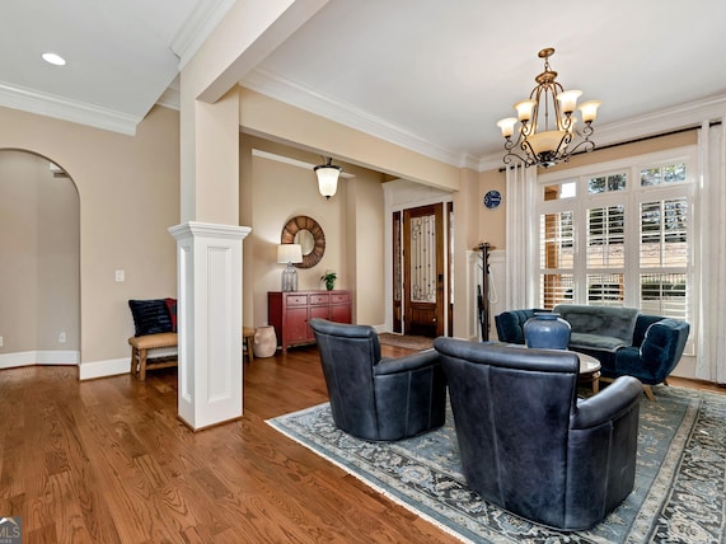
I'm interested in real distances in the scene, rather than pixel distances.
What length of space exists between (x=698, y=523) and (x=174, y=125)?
17.9 feet

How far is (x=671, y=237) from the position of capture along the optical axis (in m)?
4.26

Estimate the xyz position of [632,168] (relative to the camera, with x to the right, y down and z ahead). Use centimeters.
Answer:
(320, -124, 454)

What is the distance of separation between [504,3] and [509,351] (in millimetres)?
2252

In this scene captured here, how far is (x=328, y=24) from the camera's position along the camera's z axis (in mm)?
2574

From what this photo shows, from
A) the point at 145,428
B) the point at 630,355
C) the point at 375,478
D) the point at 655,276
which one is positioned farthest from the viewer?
the point at 655,276

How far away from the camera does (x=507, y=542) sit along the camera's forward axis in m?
1.56

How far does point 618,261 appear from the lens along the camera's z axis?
4588mm

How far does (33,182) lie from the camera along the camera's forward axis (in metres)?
4.41

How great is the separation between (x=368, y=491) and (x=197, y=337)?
1554 millimetres

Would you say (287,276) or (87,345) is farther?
(287,276)

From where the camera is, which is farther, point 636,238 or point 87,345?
point 636,238

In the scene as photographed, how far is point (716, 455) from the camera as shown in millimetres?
2373

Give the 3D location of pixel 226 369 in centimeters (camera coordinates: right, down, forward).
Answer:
(-105, 75, 278)

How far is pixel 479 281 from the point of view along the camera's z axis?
18.9 ft

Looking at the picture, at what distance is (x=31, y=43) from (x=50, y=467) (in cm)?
293

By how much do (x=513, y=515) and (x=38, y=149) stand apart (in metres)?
4.87

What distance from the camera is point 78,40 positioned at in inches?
100

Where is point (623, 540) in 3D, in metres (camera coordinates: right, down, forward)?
(1.09, 1.12, 1.59)

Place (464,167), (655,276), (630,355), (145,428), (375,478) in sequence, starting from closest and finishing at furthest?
(375,478), (145,428), (630,355), (655,276), (464,167)

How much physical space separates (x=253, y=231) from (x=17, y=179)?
286 centimetres

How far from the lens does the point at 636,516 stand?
1762mm

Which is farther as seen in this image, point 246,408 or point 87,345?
point 87,345
